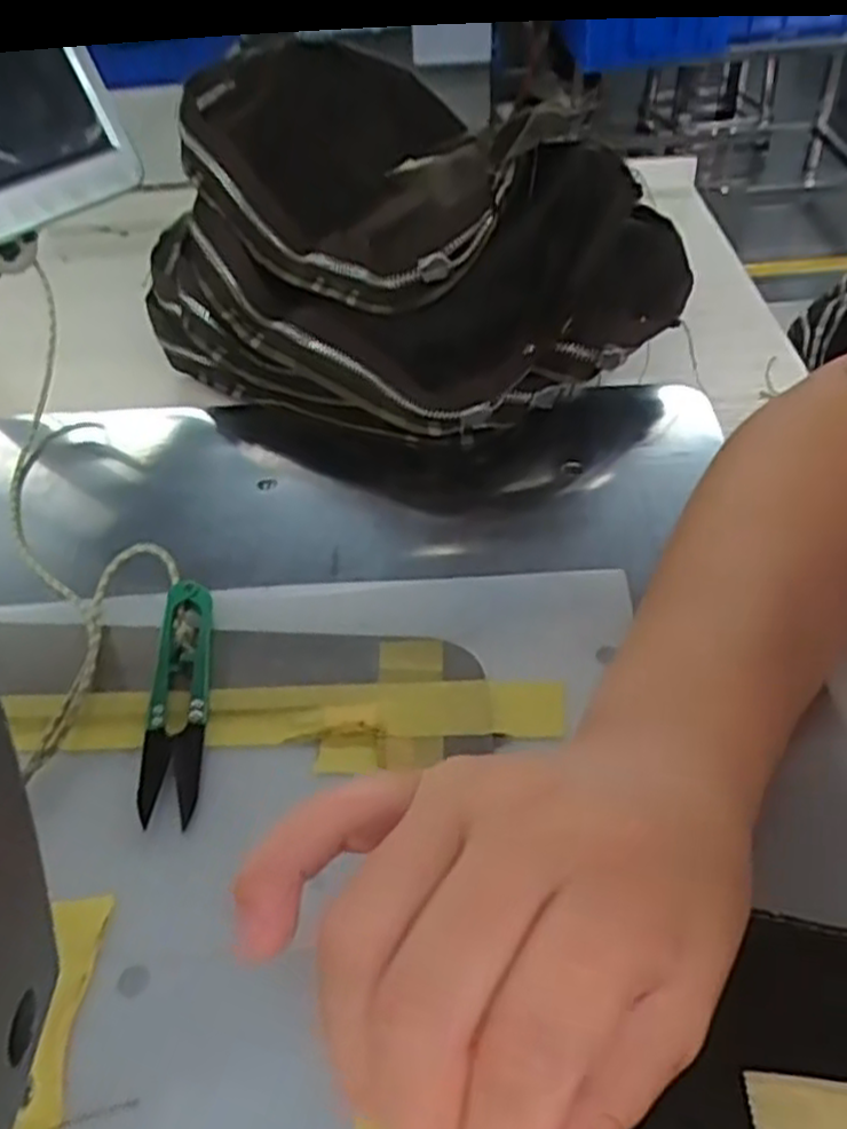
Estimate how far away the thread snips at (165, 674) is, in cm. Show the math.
Edge pixels: (176, 583), (145, 829)
True span: about 9.3 cm
Apparent span = sqrt((176 - 145)^2 + (829 - 583)^2) = 248 px
Focal length: about 860 px
Depth = focal length * true span / apparent span = 860 * 9.3 / 248 = 32.3 cm
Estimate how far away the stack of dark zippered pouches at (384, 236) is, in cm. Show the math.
Edge pixels: (152, 256), (688, 260)
True span: about 29.7 cm
Apparent span = sqrt((688 - 152)^2 + (260 - 256)^2) = 536 px
Depth = focal length * true span / apparent span = 860 * 29.7 / 536 = 47.7 cm
